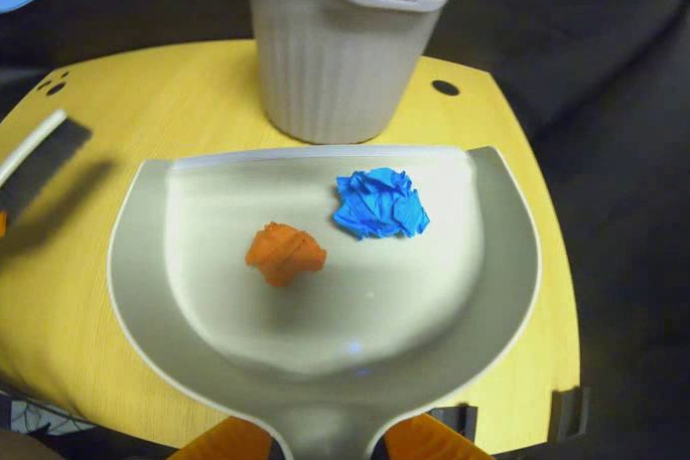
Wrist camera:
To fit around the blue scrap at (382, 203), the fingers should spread 5 centimeters.
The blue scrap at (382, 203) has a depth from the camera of 18 centimeters.
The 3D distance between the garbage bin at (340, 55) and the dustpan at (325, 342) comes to 26 centimeters.
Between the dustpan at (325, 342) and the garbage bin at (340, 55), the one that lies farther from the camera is the garbage bin.
